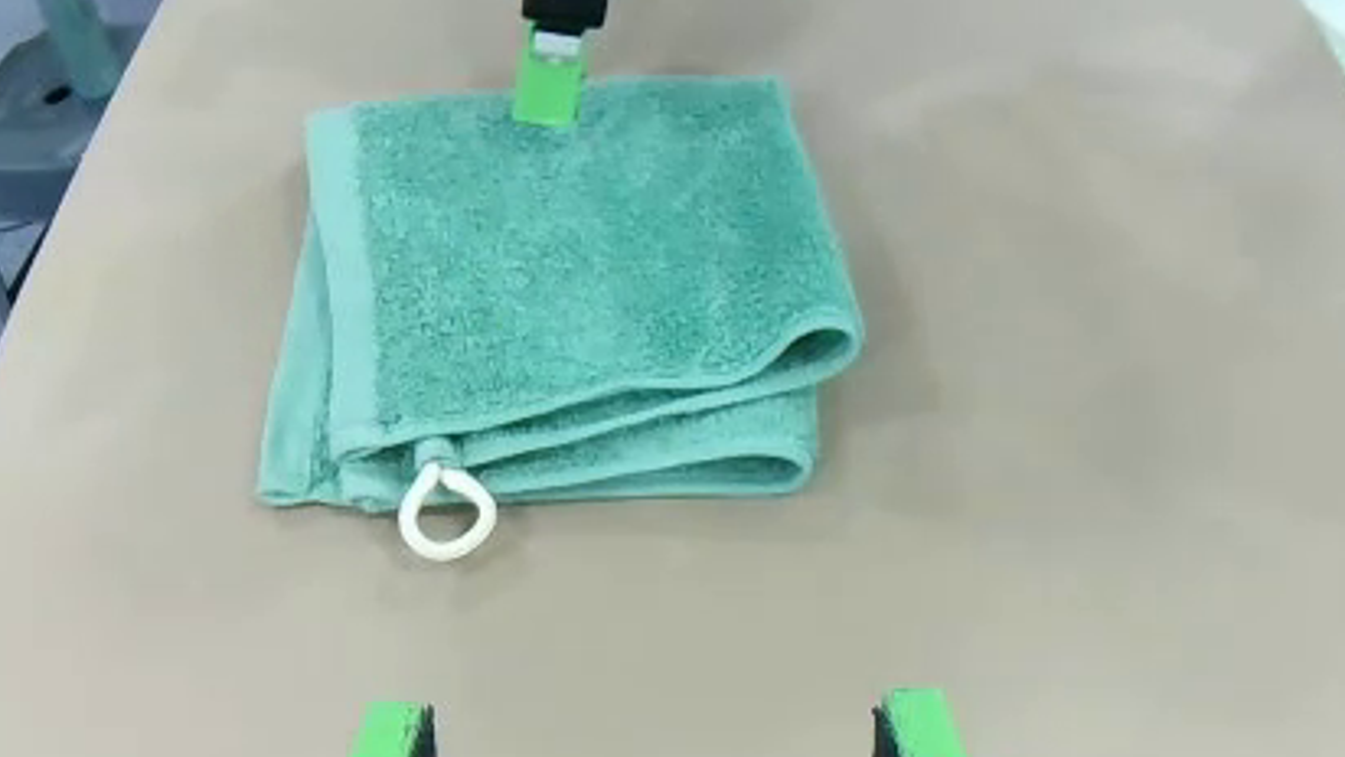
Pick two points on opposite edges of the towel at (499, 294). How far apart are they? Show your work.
Actual size ≈ 20.0 cm
Endpoints: (290, 304), (848, 280)
Size in pixels = √((848 - 290)² + (304 - 280)²) = 559 px
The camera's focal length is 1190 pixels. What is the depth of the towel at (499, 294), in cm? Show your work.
Depth = focal length × actual size / size in pixels = 1190 × 20.0 / 559 = 42.6 cm
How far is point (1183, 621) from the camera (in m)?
0.342
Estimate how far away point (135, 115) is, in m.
0.493
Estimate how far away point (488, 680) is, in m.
0.337
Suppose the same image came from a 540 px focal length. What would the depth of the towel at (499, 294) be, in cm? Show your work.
Depth = focal length × actual size / size in pixels = 540 × 20.0 / 559 = 19.3 cm
